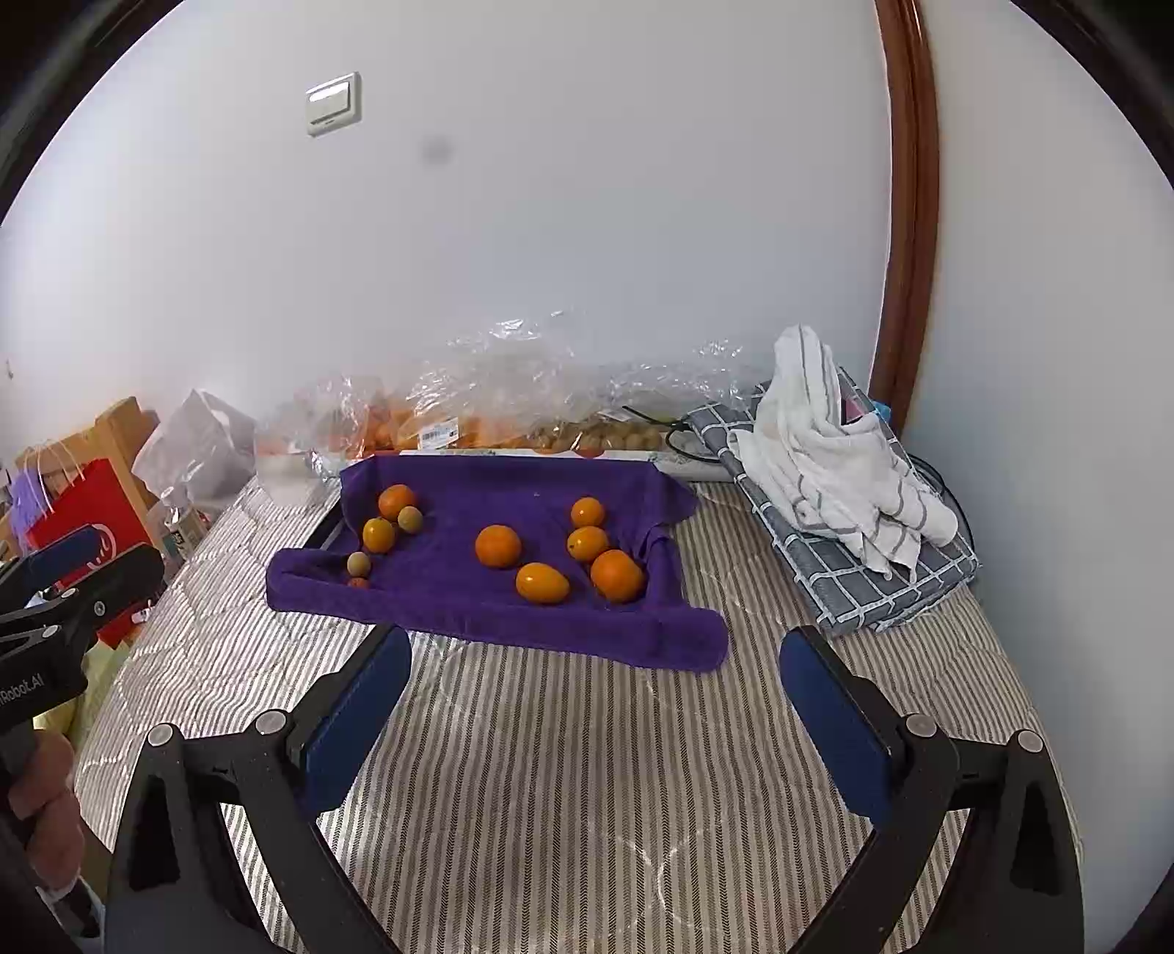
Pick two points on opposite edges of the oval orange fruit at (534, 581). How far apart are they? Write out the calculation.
Actual span ~ 4.3 cm
Edges: (515, 577), (569, 590)
Apparent span = sqrt((569 - 515)**2 + (590 - 577)**2) = 56 px
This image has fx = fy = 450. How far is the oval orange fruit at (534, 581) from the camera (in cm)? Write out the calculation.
Distance = focal length * actual span / apparent span = 450 * 4.3 / 56 = 34.6 cm
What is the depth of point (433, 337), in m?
0.567
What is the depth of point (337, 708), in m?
0.070
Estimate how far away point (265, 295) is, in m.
0.516
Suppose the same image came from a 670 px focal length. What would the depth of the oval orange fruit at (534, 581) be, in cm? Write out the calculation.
Distance = focal length * actual span / apparent span = 670 * 4.3 / 56 = 51.4 cm
